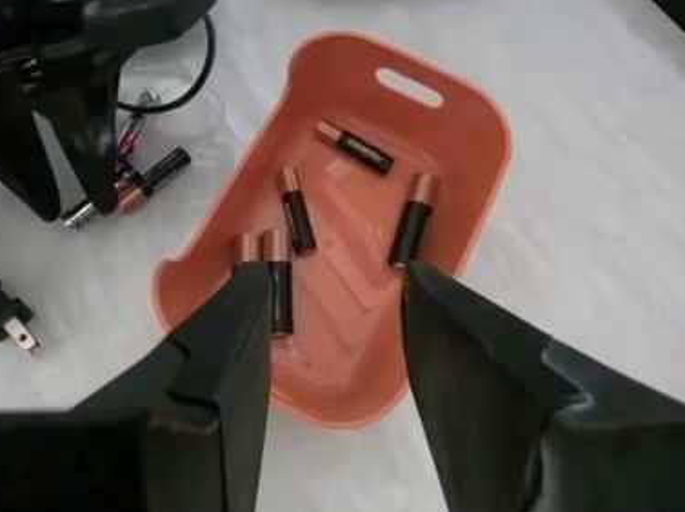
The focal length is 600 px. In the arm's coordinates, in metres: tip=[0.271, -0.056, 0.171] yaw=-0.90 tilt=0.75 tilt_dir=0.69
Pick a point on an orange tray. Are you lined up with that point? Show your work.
Orange tray: at (338, 365)
Where the gripper would land if lowered vertically: (323, 381)
Error right in the picture ≈ 0.006 m
Error up in the picture ≈ 0.006 m
Picture right, in the arm's axes = (cos(yaw), sin(yaw)) = (cos(-0.90), sin(-0.90)) = (0.622, -0.783)
Picture up, in the arm's axes = (-sin(yaw), cos(yaw)) = (0.783, 0.622)
Move = error right × picture right + error up × picture up = 0.006 × (0.622, -0.783) + 0.006 × (0.783, 0.622) = (0.008, -0.001) m
Goal = tip + move = (0.271, -0.056) + (0.008, -0.001) = (0.279, -0.057) m
Distance to move = √(0.008² + (-0.001)²) = 0.008 m
Lined up (within 0.02 m)? 0.008 < 0.02, so yes
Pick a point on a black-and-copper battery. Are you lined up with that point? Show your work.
Black-and-copper battery: at (424, 186)
Where the gripper would land if lowered vertically: (323, 381)
Error right in the picture ≈ 0.050 m
Error up in the picture ≈ 0.090 m
Picture right, in the arm's axes = (cos(yaw), sin(yaw)) = (cos(-0.90), sin(-0.90)) = (0.622, -0.783)
Picture up, in the arm's axes = (-sin(yaw), cos(yaw)) = (0.783, 0.622)
Move = error right × picture right + error up × picture up = 0.050 × (0.622, -0.783) + 0.090 × (0.783, 0.622) = (0.102, 0.017) m
Goal = tip + move = (0.271, -0.056) + (0.102, 0.017) = (0.373, -0.039) m
Distance to move = √(0.102² + 0.017²) = 0.103 m
Lined up (within 0.02 m)? 0.103 ≥ 0.02, so no
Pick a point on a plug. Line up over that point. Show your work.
Plug: at (8, 313)
Where the gripper would land if lowered vertically: (323, 381)
Error right in the picture ≈ -0.139 m
Error up in the picture ≈ 0.026 m
Picture right, in the arm's axes = (cos(yaw), sin(yaw)) = (cos(-0.90), sin(-0.90)) = (0.622, -0.783)
Picture up, in the arm's axes = (-sin(yaw), cos(yaw)) = (0.783, 0.622)
Move = error right × picture right + error up × picture up = -0.139 × (0.622, -0.783) + 0.026 × (0.783, 0.622) = (-0.066, 0.125) m
Goal = tip + move = (0.271, -0.056) + (-0.066, 0.125) = (0.205, 0.069) m
Distance to move = √((-0.066)² + 0.125²) = 0.141 m
Lined up before moving (within 0.02 m)? 0.141 ≥ 0.02, so no
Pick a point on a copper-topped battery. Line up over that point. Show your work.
Copper-topped battery: at (351, 144)
Where the gripper would land if lowered vertically: (323, 381)
Error right in the picture ≈ 0.015 m
Error up in the picture ≈ 0.113 m
Picture right, in the arm's axes = (cos(yaw), sin(yaw)) = (cos(-0.90), sin(-0.90)) = (0.622, -0.783)
Picture up, in the arm's axes = (-sin(yaw), cos(yaw)) = (0.783, 0.622)
Move = error right × picture right + error up × picture up = 0.015 × (0.622, -0.783) + 0.113 × (0.783, 0.622) = (0.098, 0.059) m
Goal = tip + move = (0.271, -0.056) + (0.098, 0.059) = (0.369, 0.003) m
Distance to move = √(0.098² + 0.059²) = 0.114 m
Lined up before moving (within 0.02 m)? 0.114 ≥ 0.02, so no
